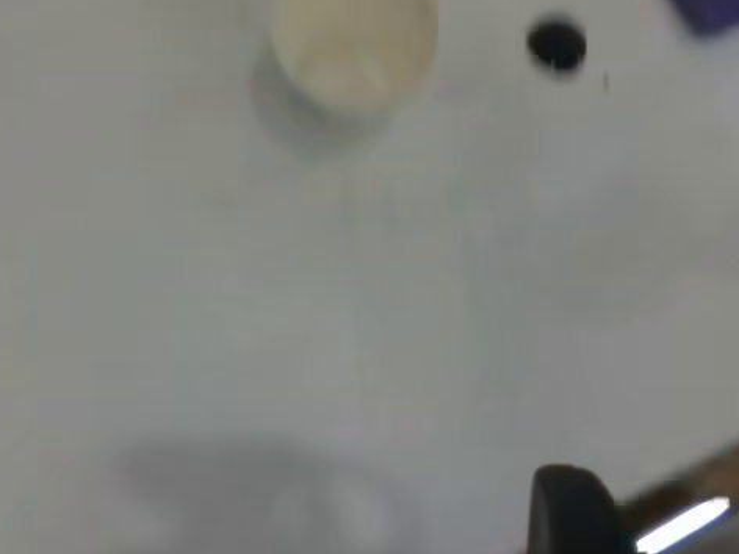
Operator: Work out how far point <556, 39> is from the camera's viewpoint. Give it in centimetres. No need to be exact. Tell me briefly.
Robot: Point <556, 39> appears at a camera distance of 63 cm.
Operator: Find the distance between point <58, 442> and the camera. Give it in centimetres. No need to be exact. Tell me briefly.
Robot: In camera coordinates, point <58, 442> has a depth of 56 cm.
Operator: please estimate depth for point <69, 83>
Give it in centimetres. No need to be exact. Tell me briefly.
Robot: Looking through the camera, point <69, 83> is about 59 cm away.
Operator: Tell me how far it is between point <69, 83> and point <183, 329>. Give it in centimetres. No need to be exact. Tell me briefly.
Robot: The distance separating point <69, 83> and point <183, 329> is roughly 17 cm.
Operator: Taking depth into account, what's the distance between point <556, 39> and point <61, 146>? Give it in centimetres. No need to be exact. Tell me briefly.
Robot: As the crow flies, point <556, 39> to point <61, 146> is 32 cm.
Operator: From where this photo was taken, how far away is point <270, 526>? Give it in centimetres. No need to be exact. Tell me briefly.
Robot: The photo places point <270, 526> at a depth of 56 cm.
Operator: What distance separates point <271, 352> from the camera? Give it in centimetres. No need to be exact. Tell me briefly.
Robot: Along the camera's viewing axis, point <271, 352> is 58 cm out.
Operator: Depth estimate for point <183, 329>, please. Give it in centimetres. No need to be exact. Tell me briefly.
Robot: Point <183, 329> sits 58 cm from the camera.
